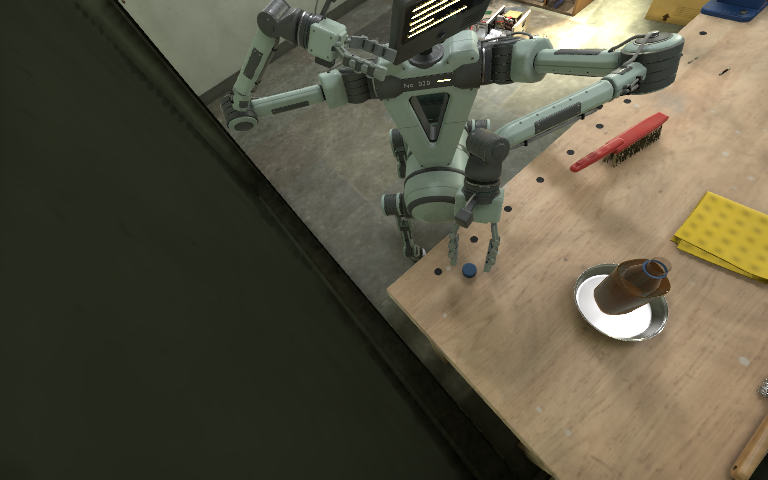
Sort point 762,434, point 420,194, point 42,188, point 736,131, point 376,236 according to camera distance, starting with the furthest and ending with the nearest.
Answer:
1. point 376,236
2. point 420,194
3. point 736,131
4. point 762,434
5. point 42,188

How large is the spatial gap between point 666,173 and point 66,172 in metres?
1.042

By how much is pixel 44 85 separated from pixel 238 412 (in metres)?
0.426

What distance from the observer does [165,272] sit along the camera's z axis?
0.273 meters

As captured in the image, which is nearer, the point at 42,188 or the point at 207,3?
the point at 42,188

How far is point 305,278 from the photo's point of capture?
113.4 centimetres

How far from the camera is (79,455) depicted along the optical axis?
4.58 inches

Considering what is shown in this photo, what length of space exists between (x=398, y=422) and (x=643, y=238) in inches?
26.34

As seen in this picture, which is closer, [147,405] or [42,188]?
[147,405]

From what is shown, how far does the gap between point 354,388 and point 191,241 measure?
0.374 m

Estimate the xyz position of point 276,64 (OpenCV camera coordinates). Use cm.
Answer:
(-108.1, -176.6, 307.4)

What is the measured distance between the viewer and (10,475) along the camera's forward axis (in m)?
0.096

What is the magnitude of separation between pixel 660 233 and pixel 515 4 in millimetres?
2957

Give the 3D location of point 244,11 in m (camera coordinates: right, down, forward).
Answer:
(-1.242, -2.034, 2.720)

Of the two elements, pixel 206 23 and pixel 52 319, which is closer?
pixel 52 319

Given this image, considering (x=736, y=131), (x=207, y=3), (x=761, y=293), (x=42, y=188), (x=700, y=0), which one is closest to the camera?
(x=42, y=188)

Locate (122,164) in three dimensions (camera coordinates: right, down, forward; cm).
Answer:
(-32.0, -9.2, 37.4)

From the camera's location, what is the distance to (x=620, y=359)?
564 millimetres

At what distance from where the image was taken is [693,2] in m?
2.031

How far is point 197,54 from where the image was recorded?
2698 millimetres

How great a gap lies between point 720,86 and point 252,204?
1657 millimetres

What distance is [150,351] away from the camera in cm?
18.7

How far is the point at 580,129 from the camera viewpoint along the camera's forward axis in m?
0.831
